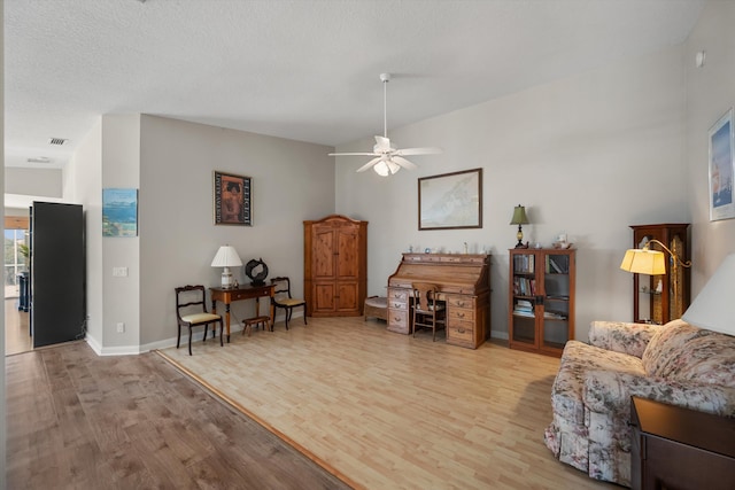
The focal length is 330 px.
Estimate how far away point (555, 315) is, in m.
3.947
